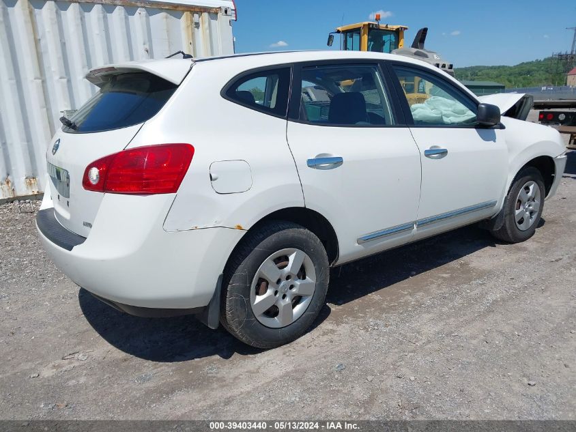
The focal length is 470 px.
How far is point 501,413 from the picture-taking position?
2352 mm

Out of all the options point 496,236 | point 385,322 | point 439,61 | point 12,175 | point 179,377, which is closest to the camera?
point 179,377

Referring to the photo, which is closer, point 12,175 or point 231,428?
point 231,428

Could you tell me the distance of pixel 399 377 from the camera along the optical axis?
2.66 m

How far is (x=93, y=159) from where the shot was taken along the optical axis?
2.52 metres

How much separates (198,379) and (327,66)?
2.22 m

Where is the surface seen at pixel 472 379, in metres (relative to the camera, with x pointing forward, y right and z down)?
(2.62, 1.04, 0.92)

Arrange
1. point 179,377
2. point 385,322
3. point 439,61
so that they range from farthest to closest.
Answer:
1. point 439,61
2. point 385,322
3. point 179,377

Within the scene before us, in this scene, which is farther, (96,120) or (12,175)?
(12,175)

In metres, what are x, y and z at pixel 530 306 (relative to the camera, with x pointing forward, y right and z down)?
(3.48, 1.82, 0.67)

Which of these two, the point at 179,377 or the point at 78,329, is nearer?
the point at 179,377

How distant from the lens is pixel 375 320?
11.0ft

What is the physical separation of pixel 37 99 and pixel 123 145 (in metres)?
4.68

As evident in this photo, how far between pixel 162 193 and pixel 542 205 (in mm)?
4230

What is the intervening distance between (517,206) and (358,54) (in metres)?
2.41

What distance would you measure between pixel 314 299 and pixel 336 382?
601 mm

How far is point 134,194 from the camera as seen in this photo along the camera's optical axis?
2361mm

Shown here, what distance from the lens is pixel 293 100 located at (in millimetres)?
2957

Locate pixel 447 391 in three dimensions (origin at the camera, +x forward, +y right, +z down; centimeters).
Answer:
(253, 87, 95)

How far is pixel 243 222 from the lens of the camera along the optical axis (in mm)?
2586

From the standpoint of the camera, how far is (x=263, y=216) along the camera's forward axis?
268cm

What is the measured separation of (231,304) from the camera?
269 cm

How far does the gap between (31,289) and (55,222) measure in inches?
52.6
